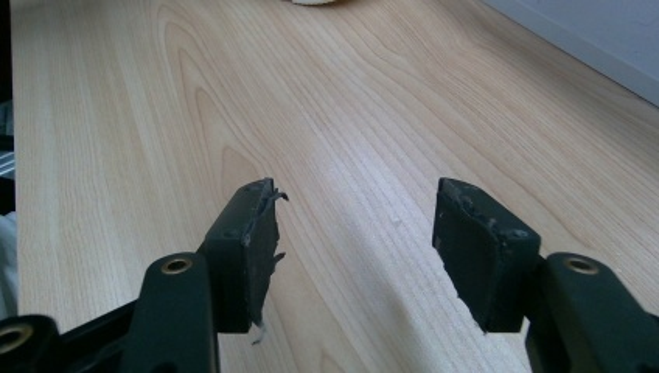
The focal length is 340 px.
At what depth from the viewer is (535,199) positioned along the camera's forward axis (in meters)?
0.167

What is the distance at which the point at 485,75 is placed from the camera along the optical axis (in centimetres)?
21.1

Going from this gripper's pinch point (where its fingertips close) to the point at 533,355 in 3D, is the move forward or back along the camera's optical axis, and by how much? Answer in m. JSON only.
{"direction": "back", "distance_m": 0.042}

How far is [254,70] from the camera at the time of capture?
0.235 metres

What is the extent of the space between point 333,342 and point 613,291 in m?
0.110

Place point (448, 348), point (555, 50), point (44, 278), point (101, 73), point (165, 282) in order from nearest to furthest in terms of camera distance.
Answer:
point (165, 282) → point (448, 348) → point (44, 278) → point (555, 50) → point (101, 73)

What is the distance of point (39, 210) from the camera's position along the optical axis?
197mm

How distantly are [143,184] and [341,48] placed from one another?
0.156m

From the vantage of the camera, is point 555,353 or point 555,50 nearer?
point 555,353

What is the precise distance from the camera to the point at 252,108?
8.58 inches

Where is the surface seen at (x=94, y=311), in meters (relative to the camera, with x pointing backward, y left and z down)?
(-0.163, 0.114, 0.061)

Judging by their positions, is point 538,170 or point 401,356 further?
point 538,170

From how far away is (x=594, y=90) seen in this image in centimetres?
19.6

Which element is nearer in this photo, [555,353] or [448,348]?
[555,353]

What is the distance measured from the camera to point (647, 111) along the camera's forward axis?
7.31 inches

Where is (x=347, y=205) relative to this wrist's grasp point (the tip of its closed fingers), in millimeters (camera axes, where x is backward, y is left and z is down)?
(-64, -1, 4)

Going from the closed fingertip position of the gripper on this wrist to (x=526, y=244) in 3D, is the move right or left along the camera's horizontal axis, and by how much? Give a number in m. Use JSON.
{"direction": "right", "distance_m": 0.032}

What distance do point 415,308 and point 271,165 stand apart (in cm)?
10.7

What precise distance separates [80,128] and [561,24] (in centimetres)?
31.9

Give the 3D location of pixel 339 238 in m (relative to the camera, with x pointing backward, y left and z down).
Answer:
(-0.168, -0.005, 0.026)

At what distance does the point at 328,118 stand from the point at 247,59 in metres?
0.084

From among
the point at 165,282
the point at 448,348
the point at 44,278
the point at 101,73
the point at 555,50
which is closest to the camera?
the point at 165,282

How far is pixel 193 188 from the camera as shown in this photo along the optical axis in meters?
0.192

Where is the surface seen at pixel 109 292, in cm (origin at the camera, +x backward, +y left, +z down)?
(-16.7, 10.9, 5.3)

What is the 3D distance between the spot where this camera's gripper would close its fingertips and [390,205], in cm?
6.6

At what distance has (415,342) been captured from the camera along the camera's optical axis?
0.142m

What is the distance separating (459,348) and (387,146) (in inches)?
4.18
